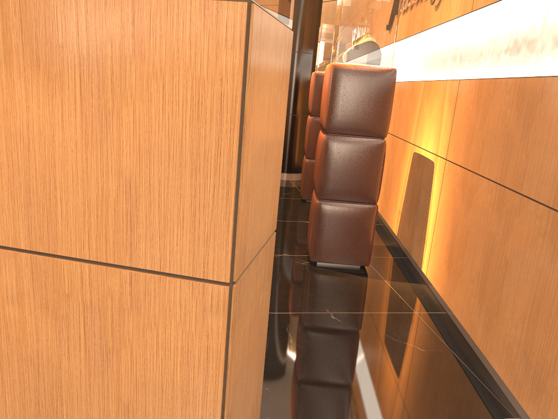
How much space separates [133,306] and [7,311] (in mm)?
305

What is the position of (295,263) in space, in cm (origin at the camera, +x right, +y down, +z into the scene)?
(12, 42, 372)

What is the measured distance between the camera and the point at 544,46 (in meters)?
2.10

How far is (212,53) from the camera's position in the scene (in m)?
0.84

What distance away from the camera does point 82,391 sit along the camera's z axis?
107cm

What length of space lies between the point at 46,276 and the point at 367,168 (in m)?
2.75

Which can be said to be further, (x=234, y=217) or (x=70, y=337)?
(x=70, y=337)

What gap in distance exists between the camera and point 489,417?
2.10 metres

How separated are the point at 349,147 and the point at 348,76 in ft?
1.59

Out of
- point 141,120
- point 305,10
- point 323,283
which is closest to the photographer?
point 141,120

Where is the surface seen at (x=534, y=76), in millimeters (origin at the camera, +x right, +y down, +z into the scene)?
(1144, -596, 2160)

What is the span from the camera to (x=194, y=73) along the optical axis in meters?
0.86

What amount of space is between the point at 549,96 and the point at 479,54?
0.91 m

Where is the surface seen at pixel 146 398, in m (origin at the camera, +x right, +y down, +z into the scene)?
(-0.28, 0.41, 1.04)

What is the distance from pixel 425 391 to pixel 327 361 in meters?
0.48

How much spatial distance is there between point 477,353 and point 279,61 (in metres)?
2.17

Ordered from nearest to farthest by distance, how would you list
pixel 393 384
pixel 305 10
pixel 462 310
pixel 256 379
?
pixel 256 379
pixel 393 384
pixel 462 310
pixel 305 10

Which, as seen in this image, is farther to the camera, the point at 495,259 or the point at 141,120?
the point at 495,259

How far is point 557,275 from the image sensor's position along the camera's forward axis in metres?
1.85

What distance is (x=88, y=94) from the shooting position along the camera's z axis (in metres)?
0.91

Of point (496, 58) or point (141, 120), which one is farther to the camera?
point (496, 58)

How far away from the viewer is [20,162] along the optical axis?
969 mm

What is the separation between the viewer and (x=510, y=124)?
2342mm
